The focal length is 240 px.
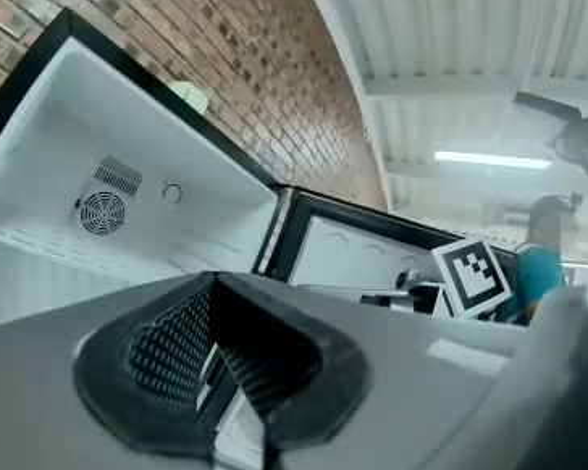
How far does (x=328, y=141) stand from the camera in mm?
1469

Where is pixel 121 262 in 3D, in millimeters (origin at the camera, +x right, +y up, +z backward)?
(-316, -72, -400)

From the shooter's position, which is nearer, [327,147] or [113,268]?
[113,268]

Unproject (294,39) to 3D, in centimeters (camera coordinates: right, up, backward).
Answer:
(6.5, 87.4, -91.3)

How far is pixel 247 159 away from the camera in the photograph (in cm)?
33.2

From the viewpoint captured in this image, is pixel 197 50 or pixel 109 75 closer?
pixel 109 75

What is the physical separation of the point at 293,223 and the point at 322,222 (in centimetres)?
4.6

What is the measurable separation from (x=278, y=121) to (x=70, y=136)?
84.2 cm

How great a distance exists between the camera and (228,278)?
0.349ft

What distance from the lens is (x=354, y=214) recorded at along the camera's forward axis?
15.64 inches

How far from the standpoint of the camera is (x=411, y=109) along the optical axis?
2418mm

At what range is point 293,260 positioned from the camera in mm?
390

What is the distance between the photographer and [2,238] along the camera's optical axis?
8.16 inches

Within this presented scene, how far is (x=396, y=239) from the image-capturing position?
1.312ft

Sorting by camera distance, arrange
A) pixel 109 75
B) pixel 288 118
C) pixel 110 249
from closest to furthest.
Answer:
1. pixel 109 75
2. pixel 110 249
3. pixel 288 118

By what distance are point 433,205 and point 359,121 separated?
3.510 m

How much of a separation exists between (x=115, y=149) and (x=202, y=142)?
0.209m

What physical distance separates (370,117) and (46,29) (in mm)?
2599

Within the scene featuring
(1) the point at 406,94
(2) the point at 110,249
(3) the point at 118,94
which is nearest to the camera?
(3) the point at 118,94

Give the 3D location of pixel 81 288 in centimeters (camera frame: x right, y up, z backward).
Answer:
(-36.4, -12.5, -34.4)

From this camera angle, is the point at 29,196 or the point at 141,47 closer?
the point at 29,196

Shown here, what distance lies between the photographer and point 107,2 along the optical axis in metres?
0.261

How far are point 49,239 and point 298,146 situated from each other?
1.081 meters
